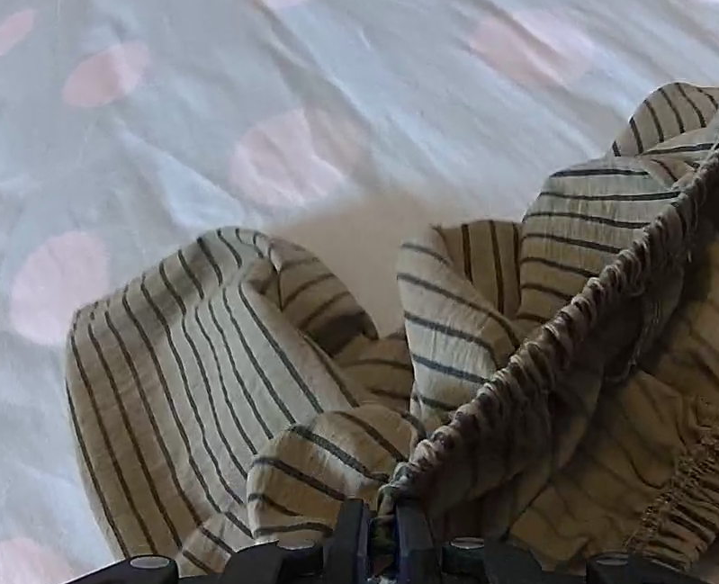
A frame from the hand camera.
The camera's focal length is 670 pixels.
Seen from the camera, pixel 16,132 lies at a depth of 43 centimetres.
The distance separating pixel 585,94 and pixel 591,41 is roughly 4 centimetres.
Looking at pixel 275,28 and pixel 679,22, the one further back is pixel 275,28.
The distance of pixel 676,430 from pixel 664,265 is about 5 centimetres.
